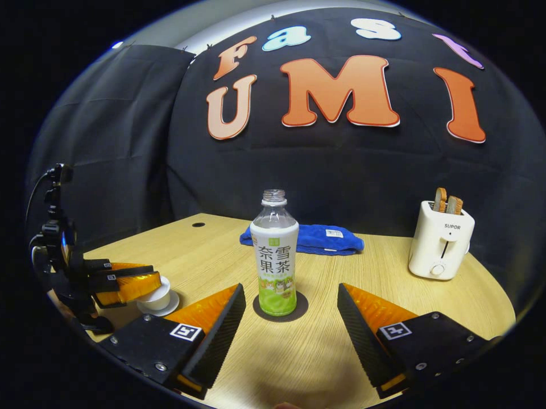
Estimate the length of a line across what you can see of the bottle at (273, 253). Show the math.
True size ~ 4.5 cm
Edges: (255, 253), (296, 253)
Size in pixels = 296 - 255 = 41 px
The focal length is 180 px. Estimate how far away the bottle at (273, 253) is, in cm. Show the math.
Distance = focal length * true size / size in pixels = 180 * 4.5 / 41 = 19.8 cm
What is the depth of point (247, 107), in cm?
52.4
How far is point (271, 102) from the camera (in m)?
0.477
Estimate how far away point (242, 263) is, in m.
0.371
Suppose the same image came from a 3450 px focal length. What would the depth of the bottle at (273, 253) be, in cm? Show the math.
Distance = focal length * true size / size in pixels = 3450 * 4.5 / 41 = 378.7 cm
